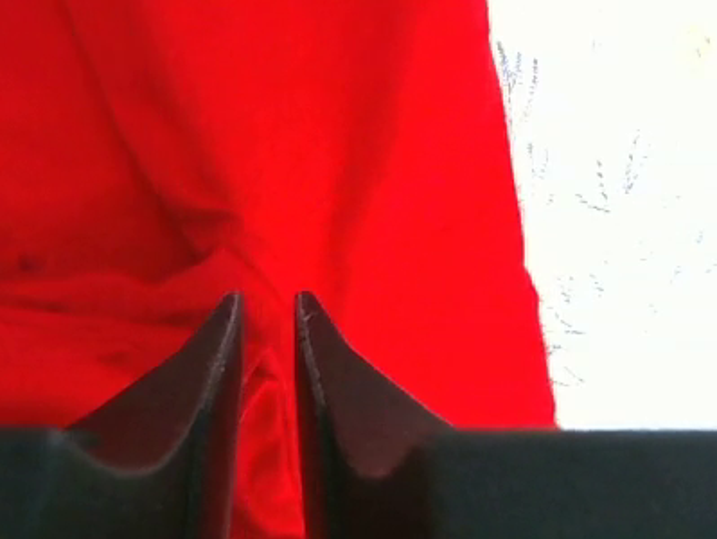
- What's the depth to the point at <309, 284>?
(A) 46 mm
(B) 96 mm
(C) 197 mm
- C
- Looking at this photo, what's the depth of the point at <507, 498>?
(A) 34 mm
(B) 67 mm
(C) 17 mm
- A
- Of the point at <712, 2> and the point at <166, 288>, which one is farther from the camera?
(A) the point at <166, 288>
(B) the point at <712, 2>
- B
- quick q: the point at <254, 268> farther from cam than the point at <640, 327>?
(A) Yes
(B) No
- B
- From where this photo was taken, how far away is the point at <628, 396>?
(A) 282 mm
(B) 444 mm
- A
- If you stretched a string from the point at <166, 288> straight to the point at <640, 327>, how long would it be?
(A) 178 mm
(B) 523 mm
(C) 305 mm
(D) 896 mm
- A
- distance the point at <254, 268> and the point at <507, 498>
(A) 154 mm
(B) 276 mm
- A
